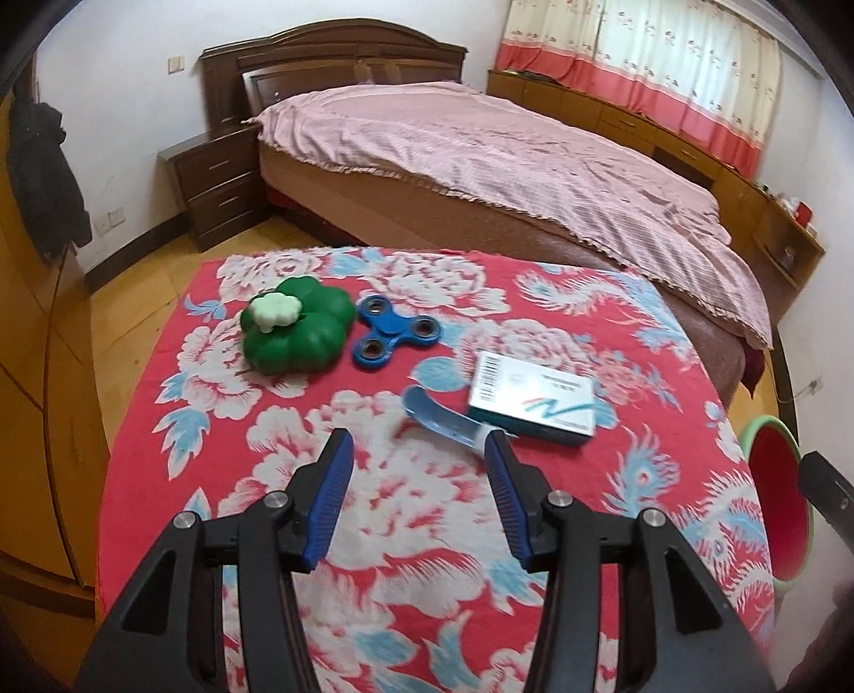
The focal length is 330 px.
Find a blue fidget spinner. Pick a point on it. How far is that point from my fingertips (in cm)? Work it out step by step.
Where the fingertips would meet: at (422, 438), depth ≈ 13.1 cm
Blue fidget spinner: at (389, 328), depth ≈ 25.0 cm
Ahead = object depth − fingertip depth = 25.0 − 13.1 = 11.9 cm
Right of the fingertips ≈ -2.5 cm
Down from the fingertips ≈ -5.3 cm
Total distance = √(ahead² + right² + down²) = √(11.9² + (-2.5)² + (-5.3)²) = 13.3 cm
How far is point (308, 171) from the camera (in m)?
0.999
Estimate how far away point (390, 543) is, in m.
0.161
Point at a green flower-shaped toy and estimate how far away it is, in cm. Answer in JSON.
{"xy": [294, 328], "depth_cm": 22.0}
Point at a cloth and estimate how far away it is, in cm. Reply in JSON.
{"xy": [419, 597], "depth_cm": 14.1}
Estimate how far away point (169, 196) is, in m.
1.158
